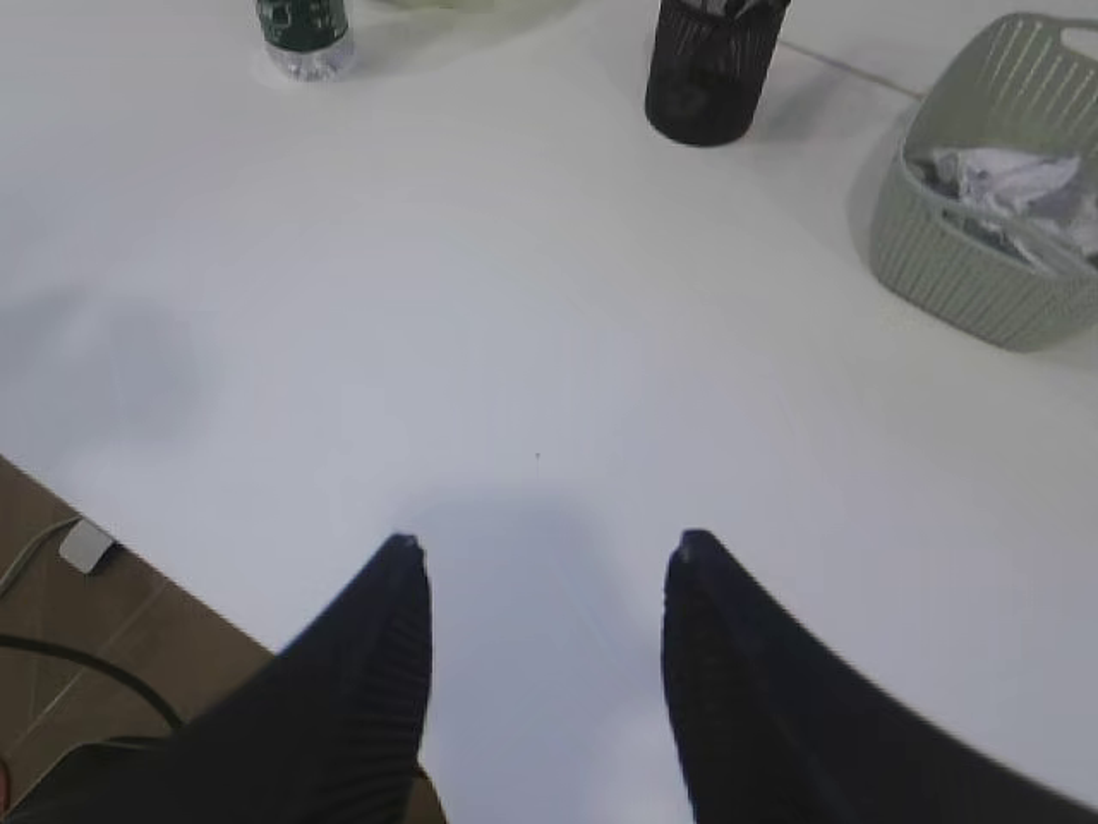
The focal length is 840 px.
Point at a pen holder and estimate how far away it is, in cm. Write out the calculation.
Location: (714, 43)
Opposite edges: (653, 59), (763, 77)
Size in pixels = √((763 - 653)² + (77 - 59)²) = 111 px
Actual size ≈ 7.3 cm
Distance from the camera = focal length × actual size / size in pixels = 840 × 7.3 / 111 = 55.2 cm
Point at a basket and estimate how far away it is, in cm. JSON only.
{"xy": [1019, 90], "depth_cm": 57.5}
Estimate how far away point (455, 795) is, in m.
0.37
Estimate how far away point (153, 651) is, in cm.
110.1
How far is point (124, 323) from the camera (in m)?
0.50
